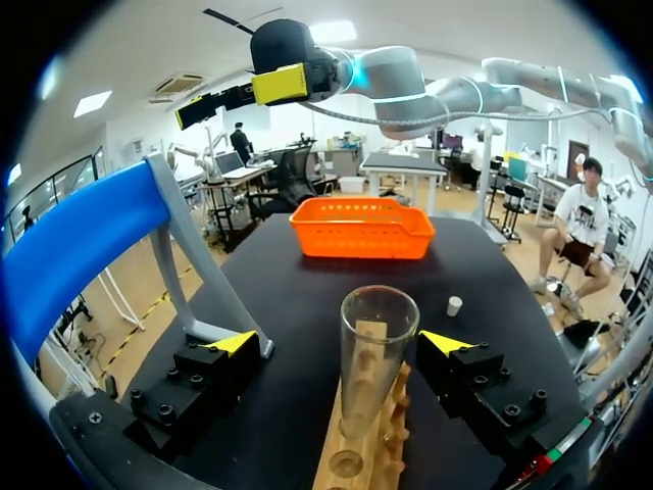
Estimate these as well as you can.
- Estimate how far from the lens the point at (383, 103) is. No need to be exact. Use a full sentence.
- The distance between the lens and the point at (383, 103) is 0.3 m.
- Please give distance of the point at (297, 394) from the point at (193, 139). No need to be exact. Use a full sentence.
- From the point at (297, 394) to the point at (193, 139) it is 6.1 m.
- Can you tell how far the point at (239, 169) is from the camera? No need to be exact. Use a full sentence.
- Measured from the camera, the point at (239, 169) is 2.0 m away.
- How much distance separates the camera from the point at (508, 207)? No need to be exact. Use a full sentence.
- The depth of the point at (508, 207) is 1.9 m.
